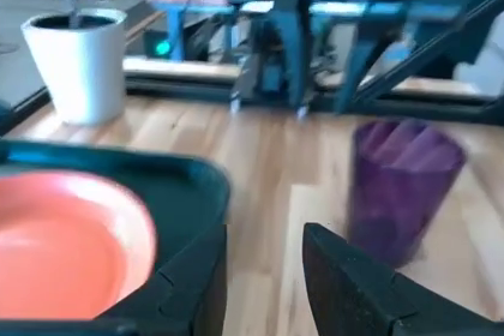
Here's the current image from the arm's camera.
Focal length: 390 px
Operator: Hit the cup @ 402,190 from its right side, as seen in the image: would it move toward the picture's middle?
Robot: yes
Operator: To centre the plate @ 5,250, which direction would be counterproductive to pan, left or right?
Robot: right
